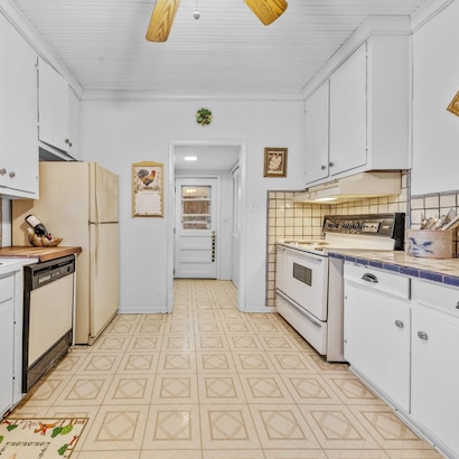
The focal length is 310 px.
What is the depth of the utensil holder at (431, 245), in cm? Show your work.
Edge pixels: (405, 242), (455, 242)
True size ≈ 29.0 cm
Size in pixels = 455 − 405 = 50 px
Distance = focal length × true size / size in pixels = 310 × 29.0 / 50 = 179.8 cm
